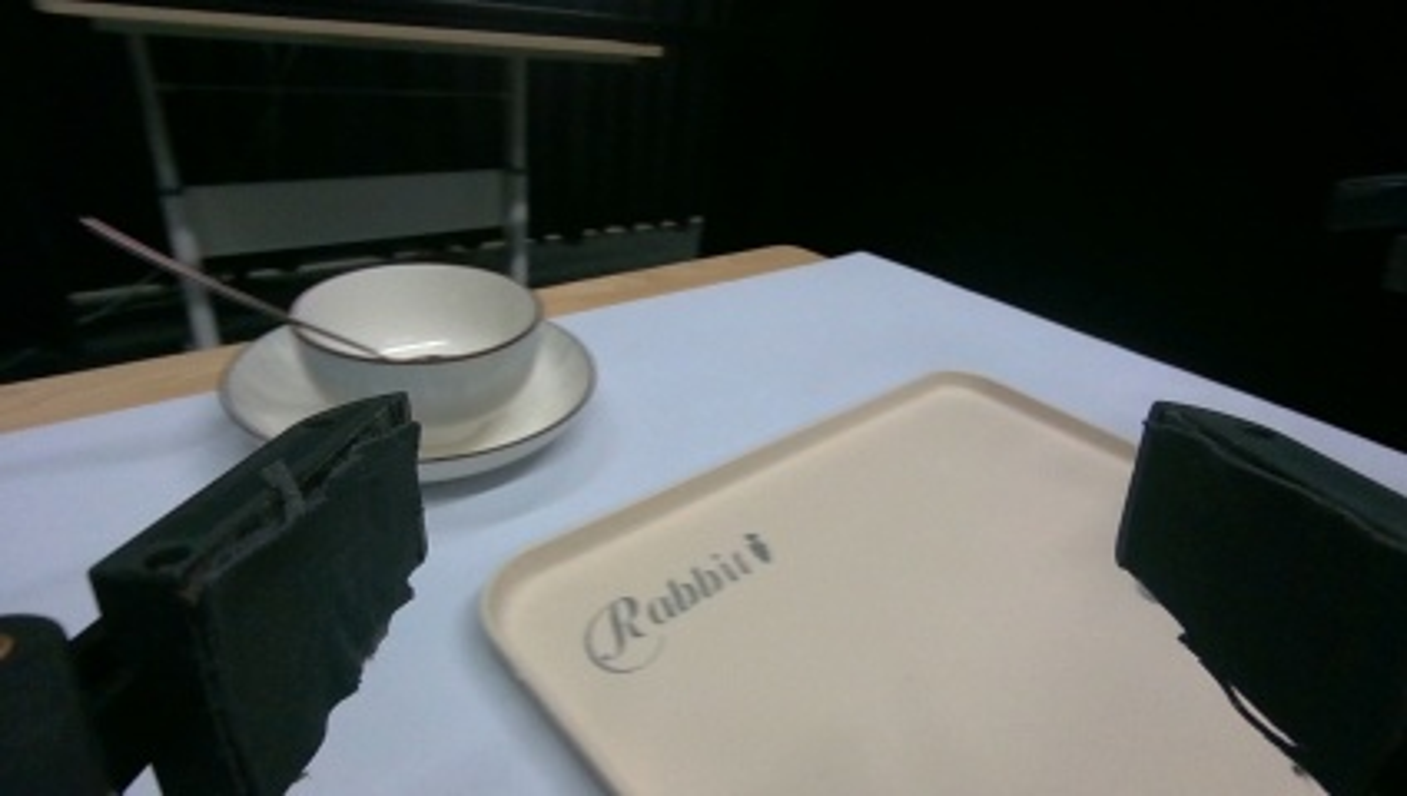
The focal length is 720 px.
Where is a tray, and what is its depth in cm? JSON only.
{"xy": [847, 621], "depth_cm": 29.5}
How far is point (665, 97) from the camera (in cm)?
263.8
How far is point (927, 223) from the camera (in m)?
1.41
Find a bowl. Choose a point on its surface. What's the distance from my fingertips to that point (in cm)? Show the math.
Where the fingertips would meet: at (764, 446), depth ≈ 11.4 cm
Bowl: at (446, 316), depth ≈ 39.0 cm
Ahead = object depth − fingertip depth = 39.0 − 11.4 = 27.6 cm
Right of the fingertips ≈ -14.9 cm
Down from the fingertips ≈ -5.2 cm
Total distance = √(ahead² + right² + down²) = √(27.6² + (-14.9)² + (-5.2)²) = 31.8 cm
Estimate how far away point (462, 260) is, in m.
2.28
